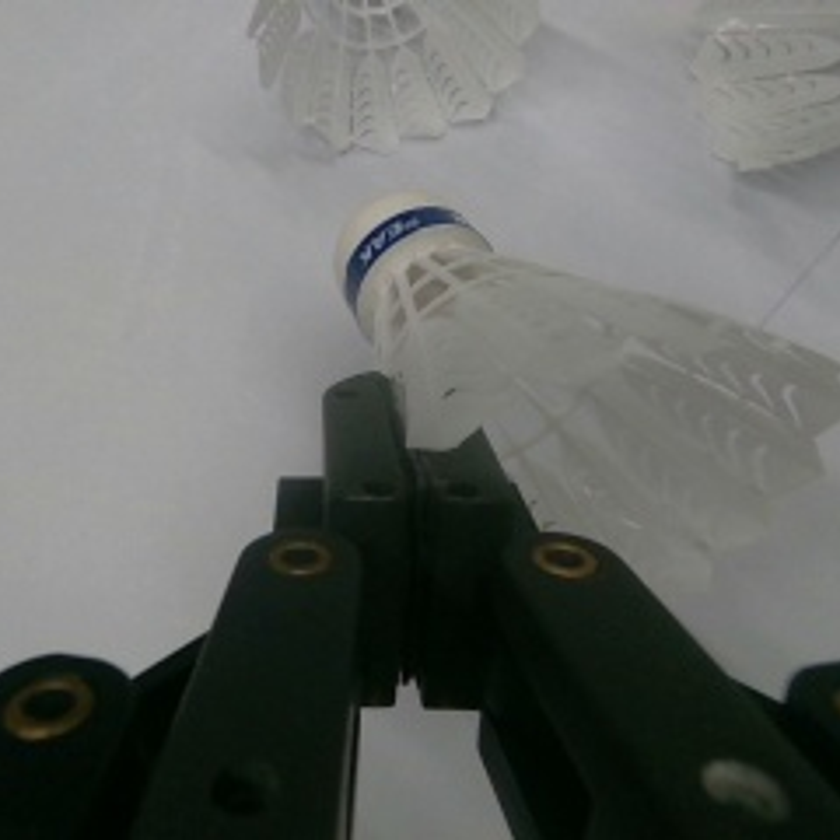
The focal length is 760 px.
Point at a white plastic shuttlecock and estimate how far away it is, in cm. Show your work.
Position in the image: (393, 68)
Edges: (260, 75), (519, 75)
Apparent size = 519 − 260 = 259 px
Real size ≈ 6.2 cm
Distance = focal length × real size / apparent size = 760 × 6.2 / 259 = 18.2 cm
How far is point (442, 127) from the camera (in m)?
0.186
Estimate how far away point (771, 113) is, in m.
0.171
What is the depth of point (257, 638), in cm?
6.2
